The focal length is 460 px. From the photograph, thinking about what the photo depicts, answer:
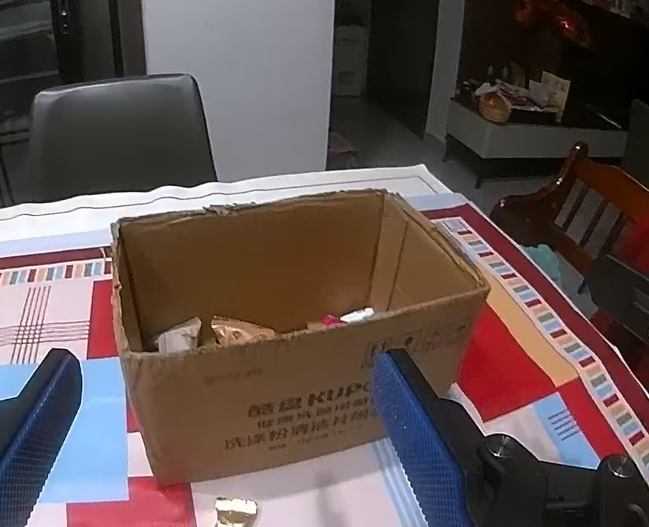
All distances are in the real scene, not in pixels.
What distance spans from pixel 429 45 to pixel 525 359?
8.767ft

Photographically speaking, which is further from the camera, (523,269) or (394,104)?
(394,104)

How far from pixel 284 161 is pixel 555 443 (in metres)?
1.34

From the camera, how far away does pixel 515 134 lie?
7.381 ft

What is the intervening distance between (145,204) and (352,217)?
36.9 cm

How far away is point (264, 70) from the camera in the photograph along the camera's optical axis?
132.9cm

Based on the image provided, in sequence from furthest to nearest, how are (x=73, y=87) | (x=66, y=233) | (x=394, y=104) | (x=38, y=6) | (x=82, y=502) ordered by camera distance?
(x=394, y=104)
(x=38, y=6)
(x=73, y=87)
(x=66, y=233)
(x=82, y=502)

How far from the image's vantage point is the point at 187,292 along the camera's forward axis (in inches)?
14.62

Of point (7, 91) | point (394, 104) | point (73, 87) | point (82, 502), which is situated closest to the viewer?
point (82, 502)

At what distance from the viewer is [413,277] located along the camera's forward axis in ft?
1.25

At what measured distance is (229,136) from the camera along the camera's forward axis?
1418 millimetres

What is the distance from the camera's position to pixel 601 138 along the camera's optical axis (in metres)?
2.52

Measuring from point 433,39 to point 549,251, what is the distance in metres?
2.22

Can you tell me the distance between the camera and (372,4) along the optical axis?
3204mm

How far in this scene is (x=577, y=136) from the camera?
95.62 inches

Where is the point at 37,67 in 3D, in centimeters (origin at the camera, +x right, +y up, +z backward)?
(-89.5, 63.2, -114.8)

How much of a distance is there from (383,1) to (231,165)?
2411mm

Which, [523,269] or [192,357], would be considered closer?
[192,357]

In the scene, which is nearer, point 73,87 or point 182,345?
point 182,345

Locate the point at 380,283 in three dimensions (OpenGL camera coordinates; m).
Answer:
(0.054, -0.019, -0.431)

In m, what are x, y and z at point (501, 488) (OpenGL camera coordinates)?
(0.034, -0.040, -0.072)

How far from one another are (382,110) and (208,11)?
243.4cm

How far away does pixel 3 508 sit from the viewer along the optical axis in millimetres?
57
